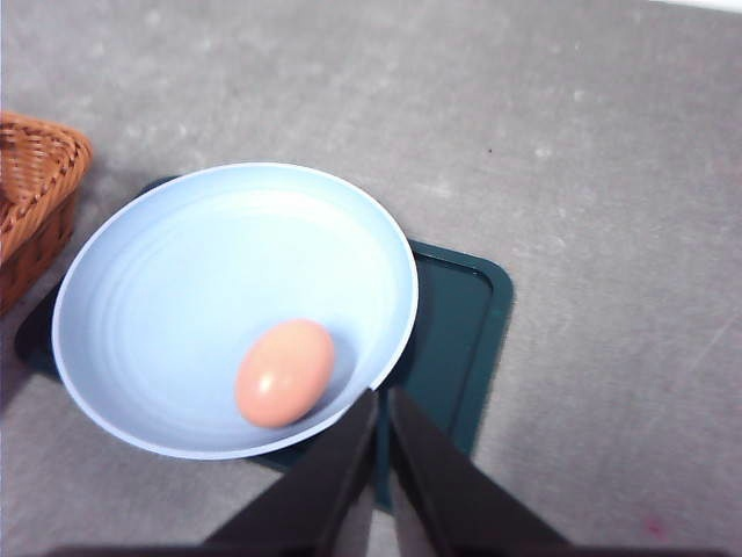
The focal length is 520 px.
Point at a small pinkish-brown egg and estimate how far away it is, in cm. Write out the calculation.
Position in the image: (284, 371)
Edges: (242, 416), (326, 332)
Span in pixels = sqrt((326 - 242)^2 + (416 - 332)^2) = 119 px
True span ≈ 5.6 cm
Distance from the camera = focal length * true span / span in pixels = 520 * 5.6 / 119 = 24.5 cm
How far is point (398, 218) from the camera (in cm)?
36.8
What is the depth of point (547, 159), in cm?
40.4
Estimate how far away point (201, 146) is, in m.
0.414
